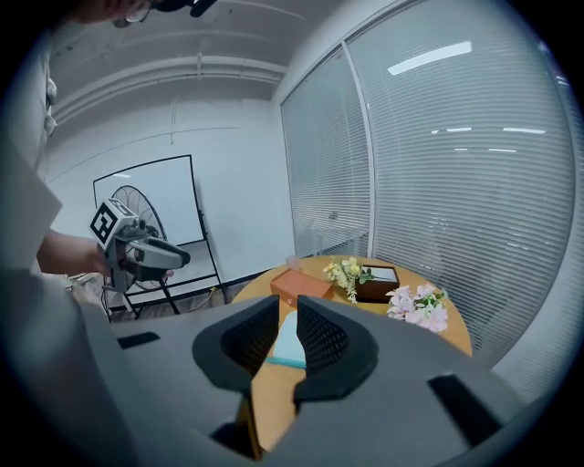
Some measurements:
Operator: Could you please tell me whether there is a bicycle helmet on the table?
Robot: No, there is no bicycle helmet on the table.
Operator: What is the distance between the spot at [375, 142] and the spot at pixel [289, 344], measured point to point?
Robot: 111 cm
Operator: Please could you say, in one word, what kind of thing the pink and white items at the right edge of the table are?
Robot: Flowers
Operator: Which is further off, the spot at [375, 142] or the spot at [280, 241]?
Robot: the spot at [280, 241]
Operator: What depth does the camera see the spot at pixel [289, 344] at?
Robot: 36 cm
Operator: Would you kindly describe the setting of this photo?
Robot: An indoor room with white walls
